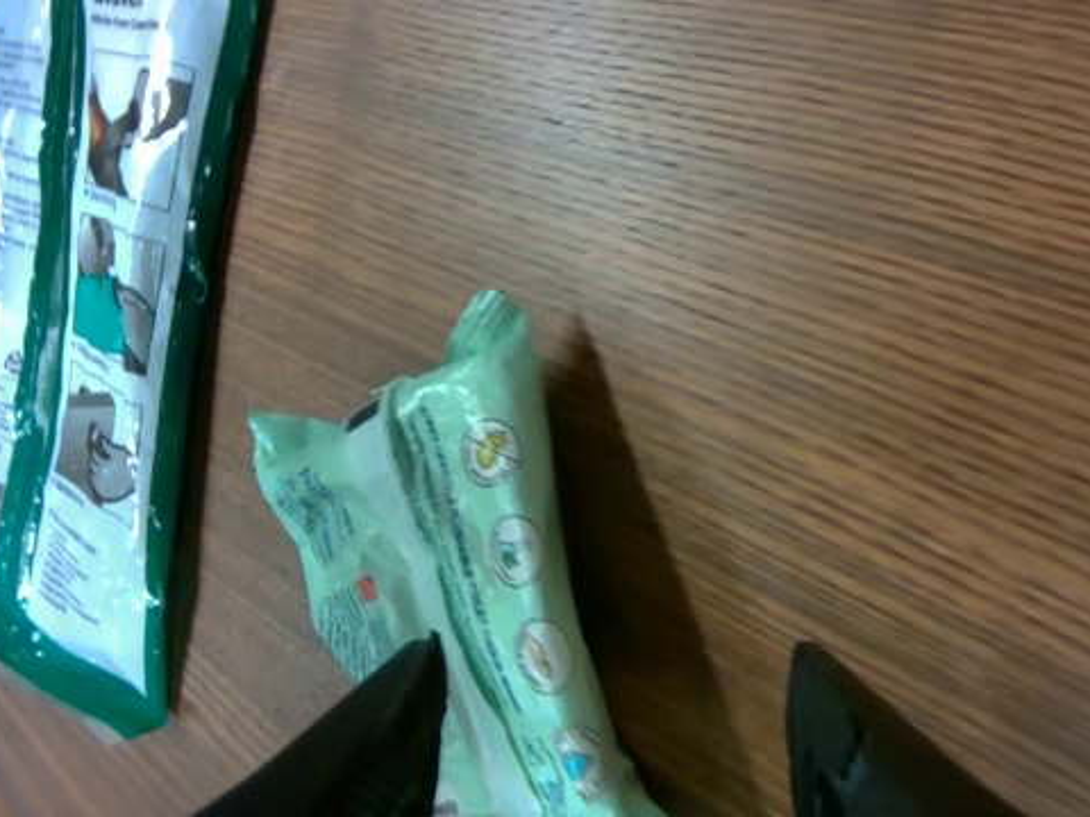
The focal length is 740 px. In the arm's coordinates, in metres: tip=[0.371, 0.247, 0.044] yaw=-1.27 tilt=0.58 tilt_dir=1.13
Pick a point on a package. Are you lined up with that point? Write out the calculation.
Package: at (407, 489)
Where the gripper would land: (739, 573)
Error right in the picture ≈ -0.057 m
Error up in the picture ≈ 0.017 m
Picture right, in the arm's axes = (cos(yaw), sin(yaw)) = (cos(-1.27), sin(-1.27)) = (0.296, -0.955)
Picture up, in the arm's axes = (-sin(yaw), cos(yaw)) = (0.955, 0.296)
Move = error right · picture right + error up · picture up = -0.057 · (0.296, -0.955) + 0.017 · (0.955, 0.296) = (-0.001, 0.059) m
Goal = tip + move = (0.371, 0.247) + (-0.001, 0.059) = (0.370, 0.306) m
Length of the move = √((-0.001)² + 0.059²) = 0.059 m
Lined up (within 0.02 m)? 0.059 ≥ 0.02, so no
